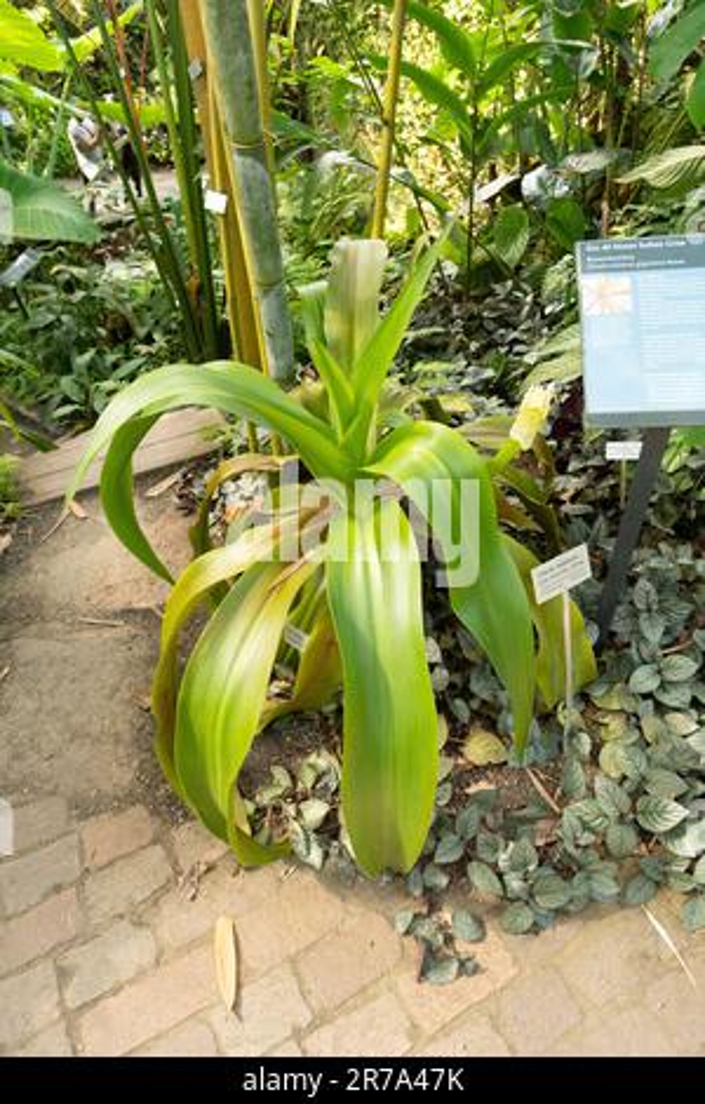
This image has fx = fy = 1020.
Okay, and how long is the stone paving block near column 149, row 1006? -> 21 cm
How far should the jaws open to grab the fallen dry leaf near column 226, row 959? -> 3 cm
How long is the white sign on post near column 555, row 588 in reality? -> 24 cm
